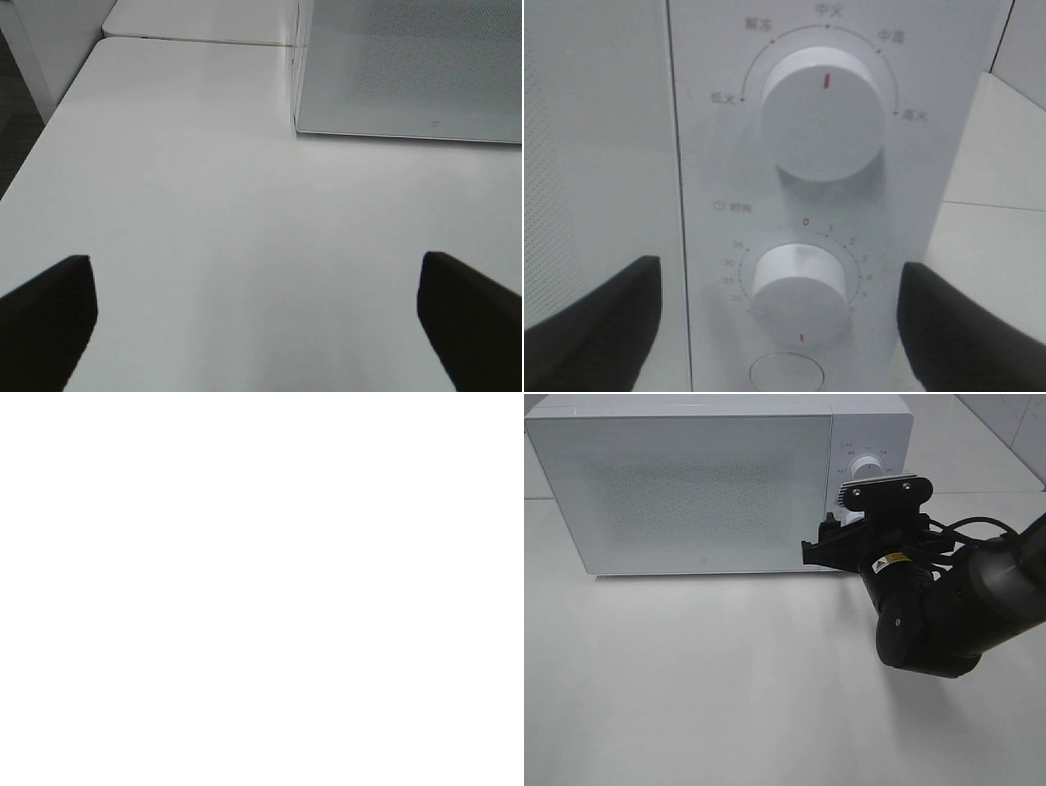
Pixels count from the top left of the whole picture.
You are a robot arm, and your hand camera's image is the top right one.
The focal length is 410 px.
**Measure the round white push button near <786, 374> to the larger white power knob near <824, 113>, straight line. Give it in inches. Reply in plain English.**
A straight line from the round white push button near <786, 374> to the larger white power knob near <824, 113> would be 5.3 inches long.

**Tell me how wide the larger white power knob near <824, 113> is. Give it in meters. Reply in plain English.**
For the larger white power knob near <824, 113>, the width is 0.035 meters.

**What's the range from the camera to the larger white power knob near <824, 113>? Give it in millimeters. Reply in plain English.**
The depth of the larger white power knob near <824, 113> is 114 millimeters.

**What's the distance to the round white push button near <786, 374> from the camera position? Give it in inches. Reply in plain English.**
The round white push button near <786, 374> sits 7.6 inches from the camera.

